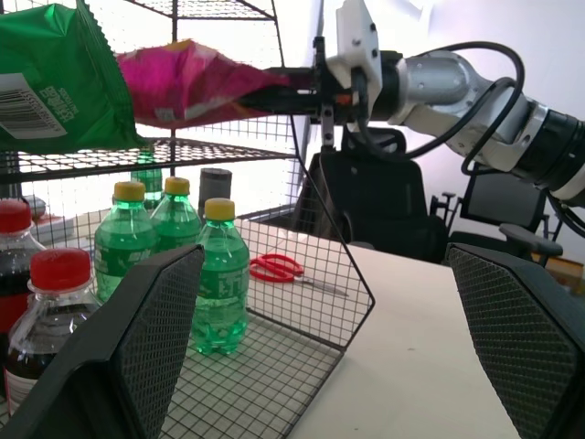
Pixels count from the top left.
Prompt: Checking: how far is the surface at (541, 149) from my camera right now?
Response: approx. 296mm

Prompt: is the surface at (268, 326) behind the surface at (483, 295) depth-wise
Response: yep

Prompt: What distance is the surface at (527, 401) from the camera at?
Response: approx. 68mm

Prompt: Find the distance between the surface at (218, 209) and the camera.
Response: approx. 331mm

